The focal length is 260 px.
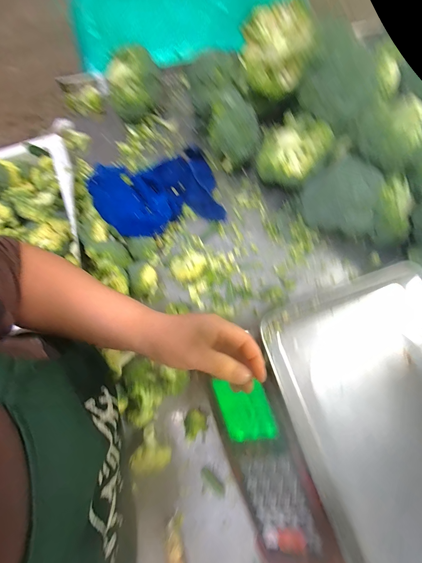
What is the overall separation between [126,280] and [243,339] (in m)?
0.239

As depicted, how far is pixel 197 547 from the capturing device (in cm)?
38.6

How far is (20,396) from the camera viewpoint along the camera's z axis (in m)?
0.175

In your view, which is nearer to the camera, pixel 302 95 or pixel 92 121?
pixel 302 95

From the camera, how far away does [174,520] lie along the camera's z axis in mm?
381

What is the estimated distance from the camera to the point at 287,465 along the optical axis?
0.334 meters

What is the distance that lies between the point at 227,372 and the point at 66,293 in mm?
185

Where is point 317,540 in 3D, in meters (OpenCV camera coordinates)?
(0.129, 0.313, 0.311)

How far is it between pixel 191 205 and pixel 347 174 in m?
0.286

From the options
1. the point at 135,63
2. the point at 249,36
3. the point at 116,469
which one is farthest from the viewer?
the point at 135,63

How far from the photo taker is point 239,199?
545 mm

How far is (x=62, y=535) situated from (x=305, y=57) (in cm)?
66.2

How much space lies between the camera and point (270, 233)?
52.8cm

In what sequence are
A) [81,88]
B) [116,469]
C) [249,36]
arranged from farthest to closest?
1. [81,88]
2. [249,36]
3. [116,469]

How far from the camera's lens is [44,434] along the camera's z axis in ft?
0.595

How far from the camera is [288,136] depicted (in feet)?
1.602

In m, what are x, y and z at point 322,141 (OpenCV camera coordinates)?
(0.198, -0.248, 0.464)

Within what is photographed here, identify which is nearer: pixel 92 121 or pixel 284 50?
pixel 284 50

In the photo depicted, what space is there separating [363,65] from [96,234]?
525 millimetres

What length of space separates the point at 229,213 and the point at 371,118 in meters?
0.287

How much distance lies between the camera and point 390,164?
0.435 m

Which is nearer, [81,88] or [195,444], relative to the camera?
[195,444]

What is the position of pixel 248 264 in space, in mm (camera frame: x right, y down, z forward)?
(73, -32, 509)
